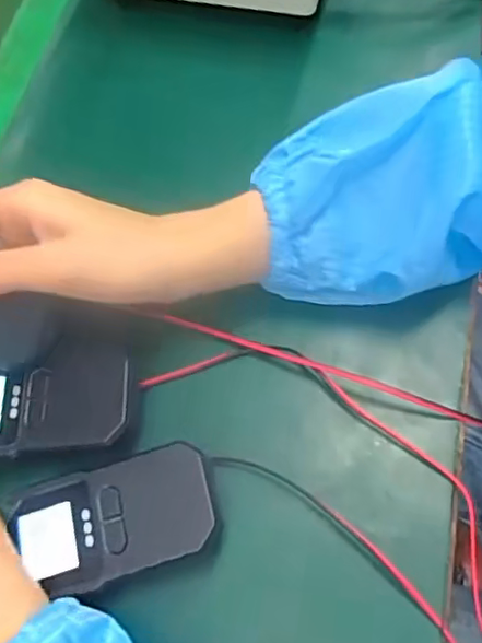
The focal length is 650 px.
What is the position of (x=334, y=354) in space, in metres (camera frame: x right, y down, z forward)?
(0.054, 0.019, 0.367)

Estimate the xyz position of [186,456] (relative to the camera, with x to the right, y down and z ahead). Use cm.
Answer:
(-2.5, 6.5, 31.6)

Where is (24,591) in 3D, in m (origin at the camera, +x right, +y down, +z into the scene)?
(-0.093, 0.118, 0.294)

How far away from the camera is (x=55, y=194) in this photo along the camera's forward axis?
33.0 centimetres

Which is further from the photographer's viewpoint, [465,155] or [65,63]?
[65,63]

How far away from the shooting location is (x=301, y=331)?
1.236ft

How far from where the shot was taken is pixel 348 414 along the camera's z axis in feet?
1.131

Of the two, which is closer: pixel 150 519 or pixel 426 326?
pixel 150 519

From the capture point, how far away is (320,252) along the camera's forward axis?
334mm

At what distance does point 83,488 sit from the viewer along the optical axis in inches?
12.67

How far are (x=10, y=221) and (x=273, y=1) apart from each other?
237mm

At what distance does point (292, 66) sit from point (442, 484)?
0.305 meters

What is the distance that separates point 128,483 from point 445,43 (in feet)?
1.204

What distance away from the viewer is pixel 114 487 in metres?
0.317

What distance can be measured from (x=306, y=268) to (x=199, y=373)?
0.084 metres

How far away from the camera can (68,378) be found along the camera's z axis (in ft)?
1.136

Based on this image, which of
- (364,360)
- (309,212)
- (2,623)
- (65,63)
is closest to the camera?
(2,623)

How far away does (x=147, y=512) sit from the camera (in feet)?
1.012

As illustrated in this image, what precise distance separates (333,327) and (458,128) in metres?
0.128

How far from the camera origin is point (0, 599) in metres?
0.289

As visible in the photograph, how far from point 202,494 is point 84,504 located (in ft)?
0.190

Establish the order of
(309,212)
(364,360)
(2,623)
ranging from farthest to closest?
(364,360) → (309,212) → (2,623)

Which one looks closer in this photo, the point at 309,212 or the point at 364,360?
the point at 309,212
